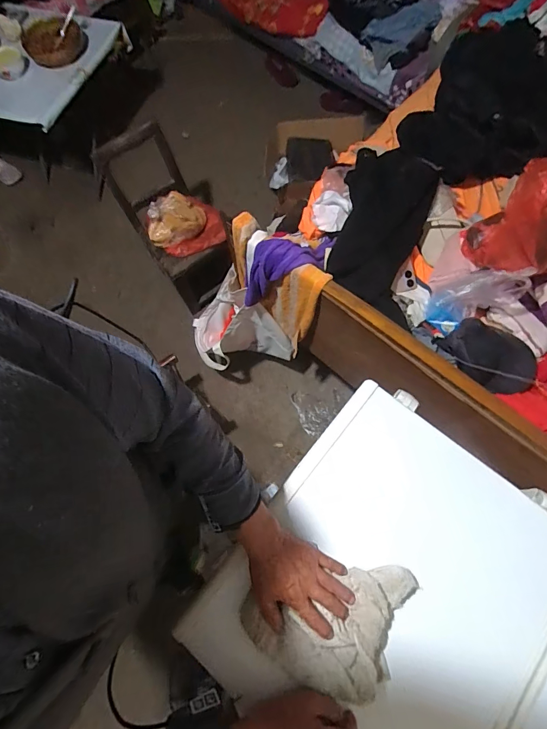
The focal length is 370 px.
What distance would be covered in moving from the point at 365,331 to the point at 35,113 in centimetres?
148.6

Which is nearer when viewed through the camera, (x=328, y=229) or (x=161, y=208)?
(x=328, y=229)

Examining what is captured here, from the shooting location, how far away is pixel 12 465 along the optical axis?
0.699 ft

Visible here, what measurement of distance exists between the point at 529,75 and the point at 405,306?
3.196 feet

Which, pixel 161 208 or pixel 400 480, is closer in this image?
pixel 400 480

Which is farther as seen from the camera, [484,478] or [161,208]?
[161,208]

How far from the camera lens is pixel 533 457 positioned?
73.9 cm

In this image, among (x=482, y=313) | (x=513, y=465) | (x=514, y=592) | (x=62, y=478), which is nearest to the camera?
(x=62, y=478)

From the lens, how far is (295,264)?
0.858 metres

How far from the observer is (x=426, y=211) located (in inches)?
39.57

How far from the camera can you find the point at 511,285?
33.90 inches

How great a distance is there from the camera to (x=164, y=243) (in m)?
1.359

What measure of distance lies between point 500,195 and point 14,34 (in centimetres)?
183.6

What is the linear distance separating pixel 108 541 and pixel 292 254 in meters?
0.710

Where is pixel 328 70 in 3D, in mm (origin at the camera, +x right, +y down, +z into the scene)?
(267, -1429, 1810)

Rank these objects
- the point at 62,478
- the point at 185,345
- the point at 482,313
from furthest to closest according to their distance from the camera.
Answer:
the point at 185,345
the point at 482,313
the point at 62,478

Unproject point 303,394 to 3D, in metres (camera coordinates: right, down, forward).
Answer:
(0.123, 0.125, 1.547)

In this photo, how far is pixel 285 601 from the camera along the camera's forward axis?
0.515 meters

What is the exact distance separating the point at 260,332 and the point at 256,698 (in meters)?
0.932

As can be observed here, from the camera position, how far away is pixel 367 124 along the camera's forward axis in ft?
6.281

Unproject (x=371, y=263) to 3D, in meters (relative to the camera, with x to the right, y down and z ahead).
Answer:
(0.261, -0.267, 0.989)

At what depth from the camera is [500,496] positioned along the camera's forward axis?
2.056ft

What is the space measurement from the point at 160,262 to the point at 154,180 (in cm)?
29.8
